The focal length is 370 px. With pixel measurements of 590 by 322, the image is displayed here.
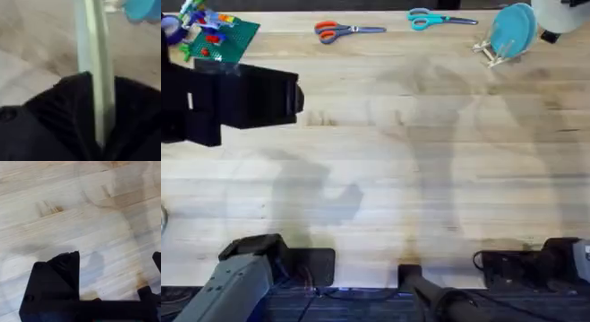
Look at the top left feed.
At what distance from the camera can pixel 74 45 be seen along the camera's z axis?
0.453m

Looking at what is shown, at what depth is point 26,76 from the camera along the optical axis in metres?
0.445

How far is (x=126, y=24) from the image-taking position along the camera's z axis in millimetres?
462

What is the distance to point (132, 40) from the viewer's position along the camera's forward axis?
1.521 feet

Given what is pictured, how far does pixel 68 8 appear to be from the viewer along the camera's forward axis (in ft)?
1.478

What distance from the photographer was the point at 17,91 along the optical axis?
0.444 metres

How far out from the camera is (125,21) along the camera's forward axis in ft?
1.516
